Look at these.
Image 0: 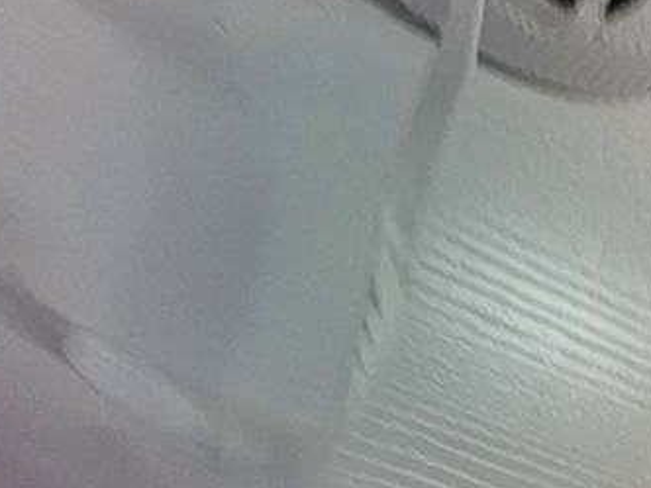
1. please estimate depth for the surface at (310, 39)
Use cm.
18.7
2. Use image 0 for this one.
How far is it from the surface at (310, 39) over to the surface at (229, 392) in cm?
10.2
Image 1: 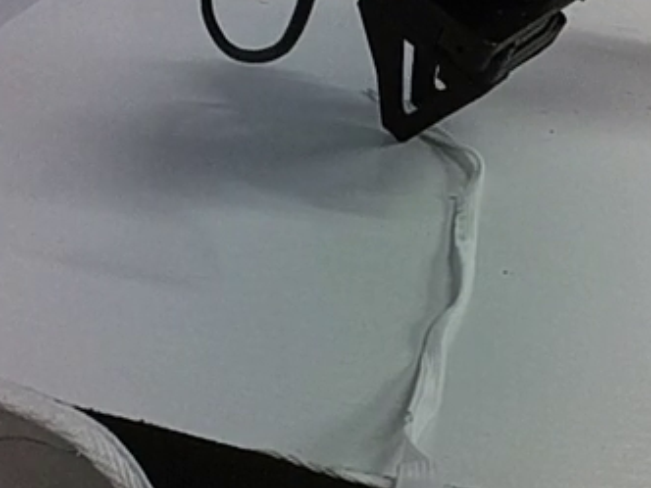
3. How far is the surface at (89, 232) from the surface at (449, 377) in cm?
16.4
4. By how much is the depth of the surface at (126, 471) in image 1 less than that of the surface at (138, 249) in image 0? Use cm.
6.5
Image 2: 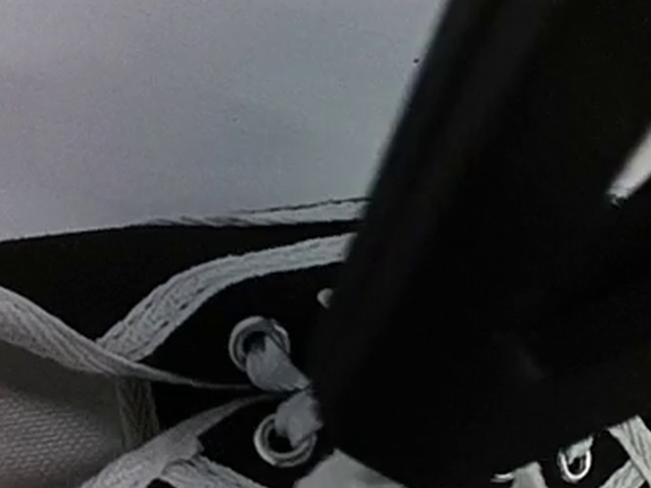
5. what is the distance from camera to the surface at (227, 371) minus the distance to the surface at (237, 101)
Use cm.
-8.2
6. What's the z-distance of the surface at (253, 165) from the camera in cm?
17.8
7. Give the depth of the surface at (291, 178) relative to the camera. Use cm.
17.8
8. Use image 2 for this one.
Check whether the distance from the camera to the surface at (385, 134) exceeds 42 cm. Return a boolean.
False
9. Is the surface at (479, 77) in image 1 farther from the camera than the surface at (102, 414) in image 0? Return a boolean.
True
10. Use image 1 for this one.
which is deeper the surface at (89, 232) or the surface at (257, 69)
surface at (257, 69)
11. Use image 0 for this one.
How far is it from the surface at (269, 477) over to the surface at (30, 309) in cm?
8.1
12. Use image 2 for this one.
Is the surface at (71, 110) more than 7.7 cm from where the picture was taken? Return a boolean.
True
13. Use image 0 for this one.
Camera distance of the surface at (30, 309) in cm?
17.6
